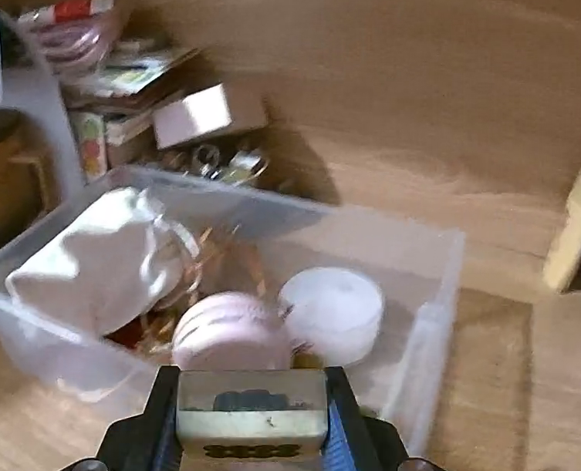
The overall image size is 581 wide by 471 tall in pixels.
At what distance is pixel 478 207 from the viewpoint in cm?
39.8

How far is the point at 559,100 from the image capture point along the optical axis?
325 mm

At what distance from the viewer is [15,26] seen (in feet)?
0.893

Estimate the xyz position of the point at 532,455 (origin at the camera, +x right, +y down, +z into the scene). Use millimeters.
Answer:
(145, 125, 231)

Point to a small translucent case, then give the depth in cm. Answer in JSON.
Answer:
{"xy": [251, 408], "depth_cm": 9.9}

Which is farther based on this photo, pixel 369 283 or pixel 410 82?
pixel 410 82

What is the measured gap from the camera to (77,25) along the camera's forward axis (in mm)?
353

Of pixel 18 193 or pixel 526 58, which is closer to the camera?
pixel 526 58

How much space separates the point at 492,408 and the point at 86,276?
0.815 ft

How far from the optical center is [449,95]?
1.181 ft

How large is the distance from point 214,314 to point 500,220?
0.283 m

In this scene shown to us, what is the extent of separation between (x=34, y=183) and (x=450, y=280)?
1.087 ft

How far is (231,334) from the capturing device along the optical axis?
223 mm

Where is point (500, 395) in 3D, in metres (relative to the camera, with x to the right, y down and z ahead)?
(0.136, 0.099, 0.271)

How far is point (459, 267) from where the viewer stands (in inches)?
9.92

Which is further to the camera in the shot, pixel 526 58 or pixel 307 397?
pixel 526 58

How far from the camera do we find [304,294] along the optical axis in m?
0.297

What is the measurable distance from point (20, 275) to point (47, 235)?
9.2 centimetres
